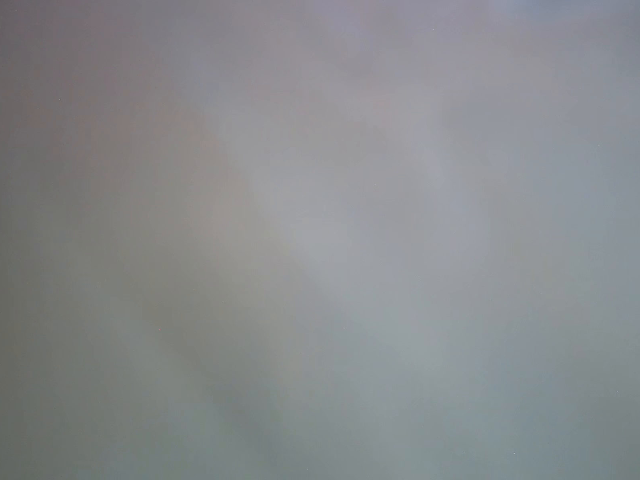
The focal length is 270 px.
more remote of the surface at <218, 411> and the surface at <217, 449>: surface at <217, 449>
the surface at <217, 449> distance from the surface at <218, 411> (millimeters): 98
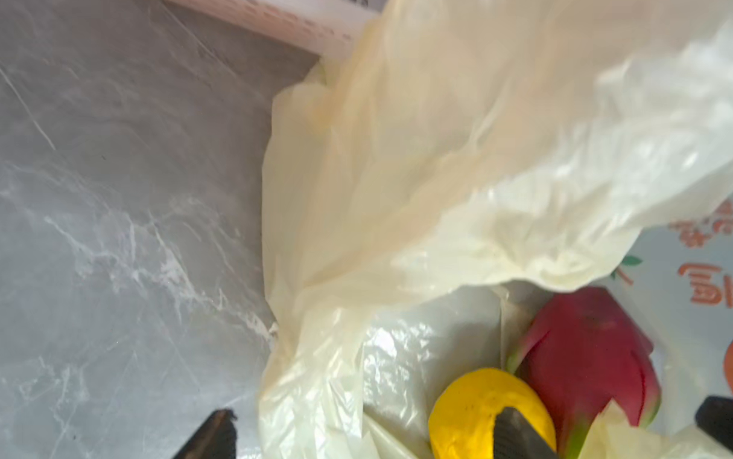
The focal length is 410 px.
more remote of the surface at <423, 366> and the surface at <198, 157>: surface at <423, 366>
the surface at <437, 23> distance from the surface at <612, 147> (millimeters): 57
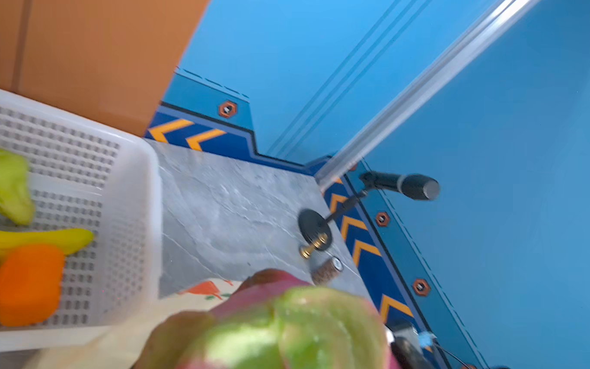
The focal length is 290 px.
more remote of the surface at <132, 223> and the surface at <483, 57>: surface at <483, 57>
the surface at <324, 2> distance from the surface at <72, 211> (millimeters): 525
